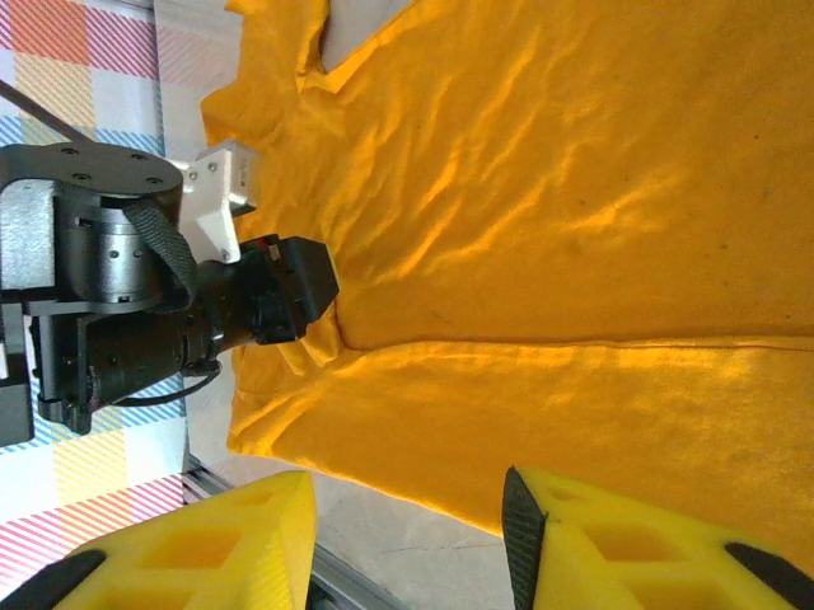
Q: How far forward must the end effector still travel before its fingertips draw even with the cloth seen at (555, 191), in centimetres? No need to be exact. Write numbers in words.
A: Seventeen centimetres.
Q: Is my end effector aligned on the cloth seen at (555, 191) inside 5 centimetres? (yes/no)
A: No.
